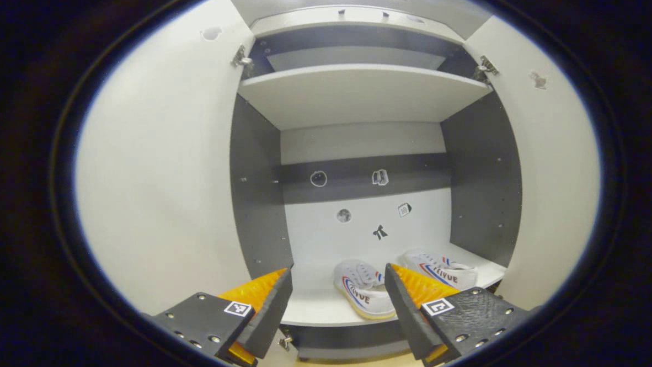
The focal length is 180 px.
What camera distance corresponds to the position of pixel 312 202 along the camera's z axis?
0.512m

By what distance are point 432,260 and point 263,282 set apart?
1.287 feet

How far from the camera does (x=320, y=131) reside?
50.9 centimetres

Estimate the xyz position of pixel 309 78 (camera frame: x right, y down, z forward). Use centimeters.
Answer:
(-3.0, -19.8, 24.6)

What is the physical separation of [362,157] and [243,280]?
451mm

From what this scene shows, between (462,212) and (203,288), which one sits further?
(462,212)

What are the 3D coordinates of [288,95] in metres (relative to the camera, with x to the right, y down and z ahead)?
(-0.074, -0.193, 0.297)

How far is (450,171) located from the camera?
0.471 meters

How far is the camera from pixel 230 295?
0.083 m

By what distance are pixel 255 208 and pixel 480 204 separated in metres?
0.548

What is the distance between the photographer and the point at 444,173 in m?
0.484

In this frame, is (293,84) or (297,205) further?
(297,205)

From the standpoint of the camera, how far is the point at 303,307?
0.290m

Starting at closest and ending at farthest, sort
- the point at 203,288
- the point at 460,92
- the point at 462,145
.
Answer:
the point at 203,288
the point at 460,92
the point at 462,145

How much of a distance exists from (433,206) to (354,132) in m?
0.369

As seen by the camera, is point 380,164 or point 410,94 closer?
point 410,94

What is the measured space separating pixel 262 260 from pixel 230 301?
25.4 centimetres

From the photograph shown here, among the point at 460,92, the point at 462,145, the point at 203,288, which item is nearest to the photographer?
the point at 203,288

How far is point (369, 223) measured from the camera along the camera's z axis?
50.3 centimetres

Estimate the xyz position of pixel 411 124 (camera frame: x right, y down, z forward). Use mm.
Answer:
(272, -215, 490)

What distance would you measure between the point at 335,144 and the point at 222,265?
0.445m

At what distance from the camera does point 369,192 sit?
1.649 feet

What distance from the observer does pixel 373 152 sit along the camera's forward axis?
50.1cm
